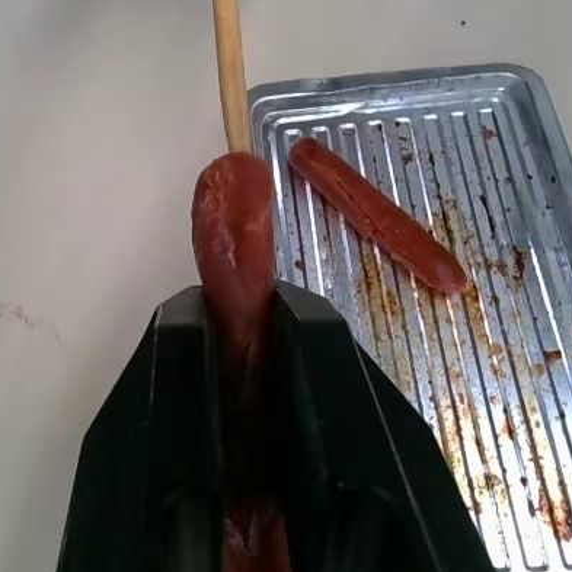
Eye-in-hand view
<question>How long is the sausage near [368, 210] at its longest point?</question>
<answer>Maybe 90mm.</answer>
